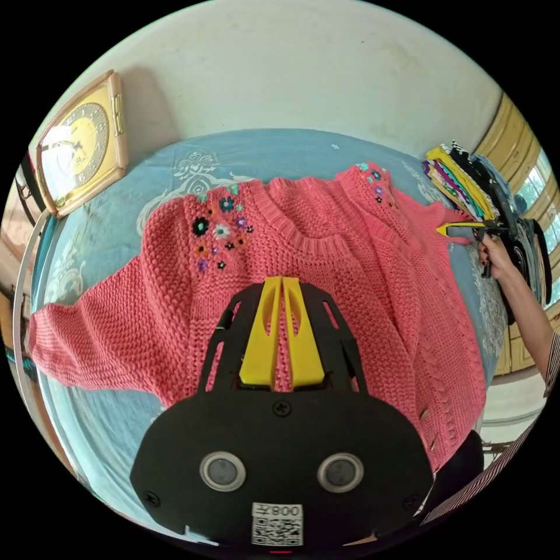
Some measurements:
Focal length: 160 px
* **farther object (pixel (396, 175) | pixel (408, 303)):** pixel (396, 175)
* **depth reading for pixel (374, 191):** 21.5cm
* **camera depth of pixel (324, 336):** 7.9cm
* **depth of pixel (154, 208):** 19.6cm
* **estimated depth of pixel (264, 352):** 7.2cm
